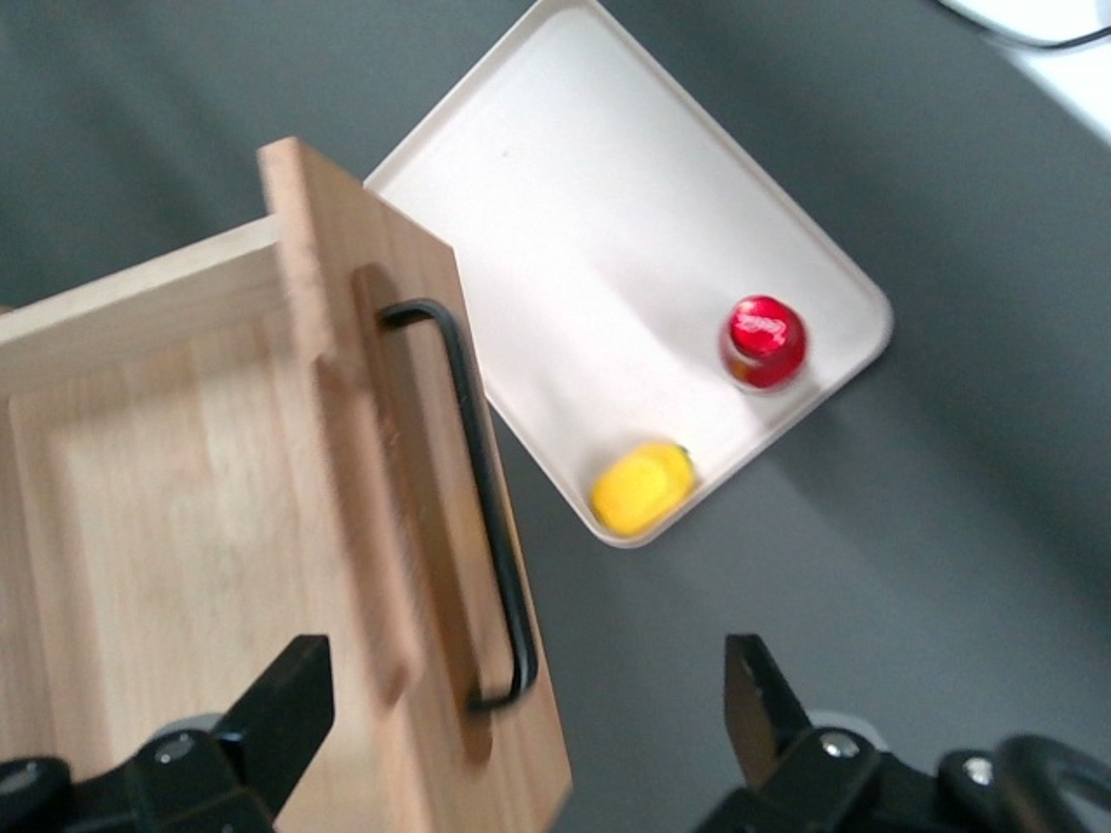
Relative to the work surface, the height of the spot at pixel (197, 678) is 24.8 centimetres.
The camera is 51.3 centimetres above the work surface.
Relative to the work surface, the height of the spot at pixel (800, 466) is 0.0 centimetres.
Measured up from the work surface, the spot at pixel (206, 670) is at 24.8 centimetres.
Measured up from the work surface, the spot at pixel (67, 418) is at 24.5 centimetres.
